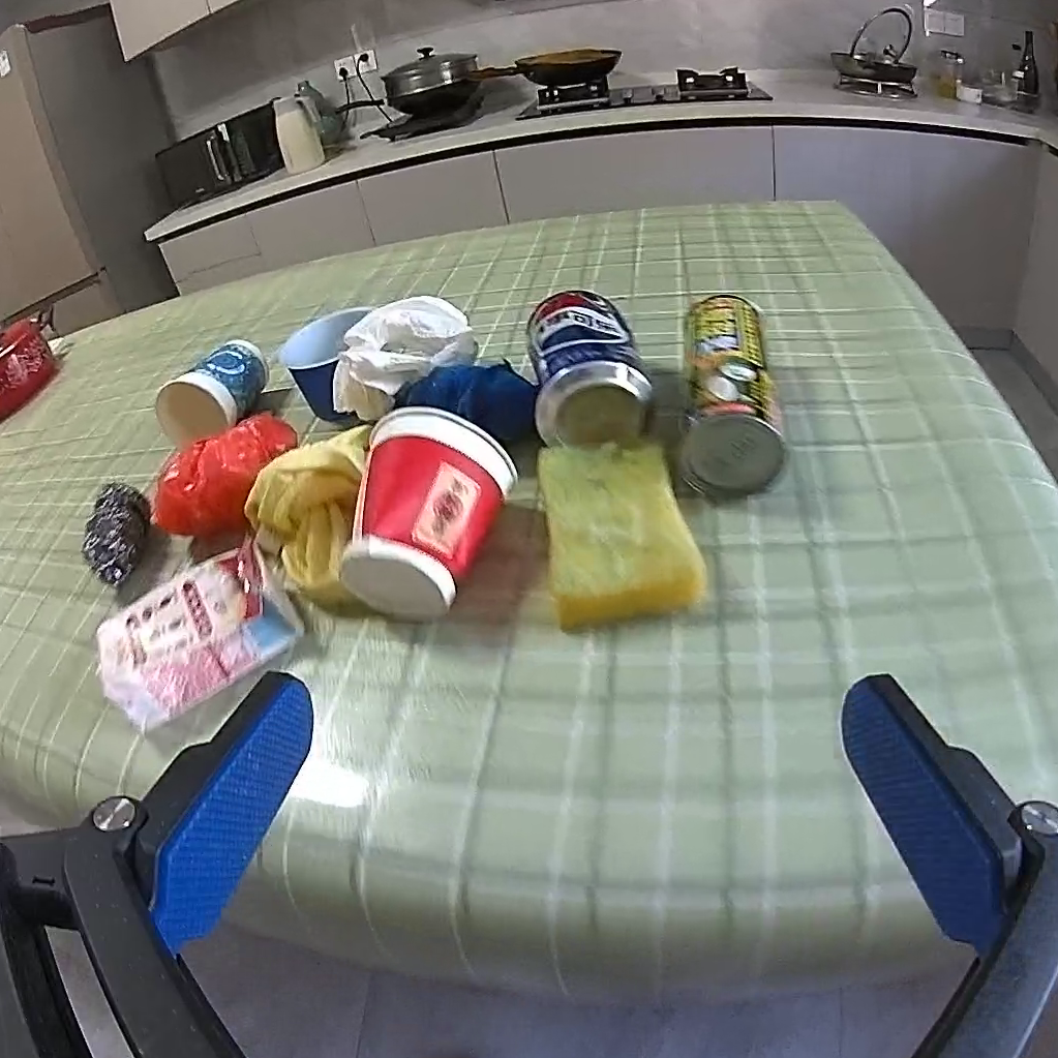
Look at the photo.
Input: Find the distance between the yellow sponge and the camera.
1) 44.9 centimetres
2) 26.6 centimetres
Output: 2
Input: How wide do my fingers need to spread to hold the yellow sponge?
1) 5.8 centimetres
2) 2.4 centimetres
3) 1.5 centimetres
4) 3.7 centimetres
Output: 1
Input: Distance, the yellow cloth near (301,499) to the yellow sponge near (623,550)?
1) 9.7 centimetres
2) 28.4 centimetres
3) 16.6 centimetres
4) 48.7 centimetres
Output: 3
Input: What is the depth value of the yellow cloth near (301,499)?
1) 30.4 centimetres
2) 17.9 centimetres
3) 10.5 centimetres
4) 6.2 centimetres
Output: 1
